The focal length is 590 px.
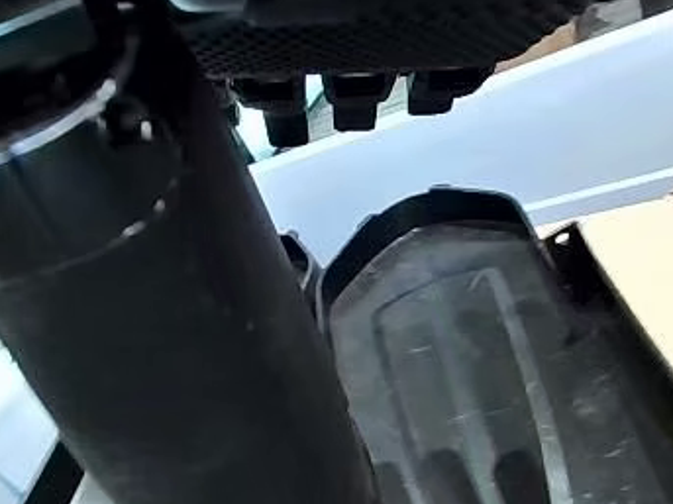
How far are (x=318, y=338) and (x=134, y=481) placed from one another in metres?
0.031

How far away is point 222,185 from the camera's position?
0.067m

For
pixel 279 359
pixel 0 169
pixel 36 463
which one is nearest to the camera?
pixel 0 169

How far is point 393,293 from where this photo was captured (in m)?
0.316

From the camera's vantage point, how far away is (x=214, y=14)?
0.063 metres

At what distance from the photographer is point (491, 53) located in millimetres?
76

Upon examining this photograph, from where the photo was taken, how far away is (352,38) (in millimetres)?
69

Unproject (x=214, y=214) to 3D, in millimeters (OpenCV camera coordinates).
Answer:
(-14, -4, 66)

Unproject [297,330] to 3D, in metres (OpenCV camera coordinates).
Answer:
(-0.005, 0.010, 0.077)

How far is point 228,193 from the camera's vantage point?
0.068m

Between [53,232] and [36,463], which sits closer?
[53,232]

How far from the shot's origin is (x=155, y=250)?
0.200ft

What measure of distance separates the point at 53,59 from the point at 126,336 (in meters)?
0.028

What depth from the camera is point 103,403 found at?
0.067 meters

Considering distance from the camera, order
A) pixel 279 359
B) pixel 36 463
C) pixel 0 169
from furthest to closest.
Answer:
pixel 36 463 > pixel 279 359 > pixel 0 169

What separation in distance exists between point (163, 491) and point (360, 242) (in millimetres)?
287

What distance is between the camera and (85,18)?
55 millimetres

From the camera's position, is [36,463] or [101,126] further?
[36,463]

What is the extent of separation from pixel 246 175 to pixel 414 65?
25 mm

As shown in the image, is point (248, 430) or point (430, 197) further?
point (430, 197)

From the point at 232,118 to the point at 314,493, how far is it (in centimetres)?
8.5

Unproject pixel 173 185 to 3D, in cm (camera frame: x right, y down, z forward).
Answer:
(-1.7, -0.7, 6.1)
